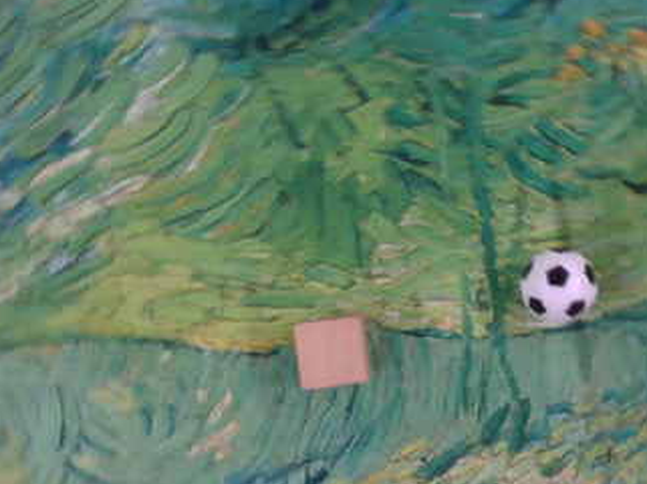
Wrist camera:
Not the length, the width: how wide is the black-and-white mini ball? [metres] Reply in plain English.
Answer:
The real-world width of the black-and-white mini ball is close to 0.034m.
